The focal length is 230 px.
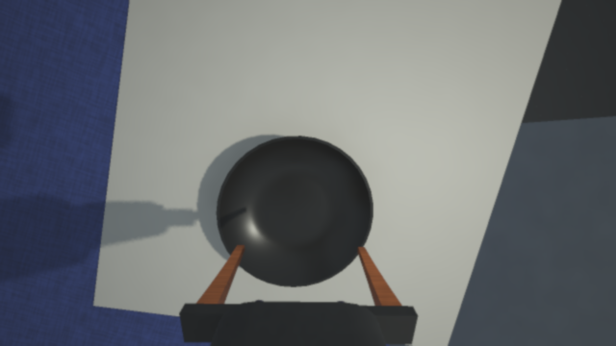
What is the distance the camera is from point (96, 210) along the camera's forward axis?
0.247m

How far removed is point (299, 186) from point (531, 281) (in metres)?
0.531

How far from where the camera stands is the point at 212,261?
0.864 feet

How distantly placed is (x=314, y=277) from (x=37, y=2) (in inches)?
14.98

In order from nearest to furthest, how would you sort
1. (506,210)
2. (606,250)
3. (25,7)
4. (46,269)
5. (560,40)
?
(25,7) < (46,269) < (606,250) < (506,210) < (560,40)

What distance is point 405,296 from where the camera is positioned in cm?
29.3

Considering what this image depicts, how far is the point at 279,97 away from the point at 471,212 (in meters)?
0.270

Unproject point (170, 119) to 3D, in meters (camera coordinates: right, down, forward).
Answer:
(-0.142, -0.055, 0.238)

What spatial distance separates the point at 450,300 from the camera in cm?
29.9

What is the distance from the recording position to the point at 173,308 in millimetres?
267

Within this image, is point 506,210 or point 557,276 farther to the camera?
point 506,210

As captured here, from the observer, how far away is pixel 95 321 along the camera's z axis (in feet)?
0.867

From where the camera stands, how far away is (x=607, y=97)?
116.6cm

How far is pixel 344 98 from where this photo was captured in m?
0.251

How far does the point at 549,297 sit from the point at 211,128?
0.636 m

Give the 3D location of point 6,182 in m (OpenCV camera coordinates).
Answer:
(-0.310, 0.009, 0.235)
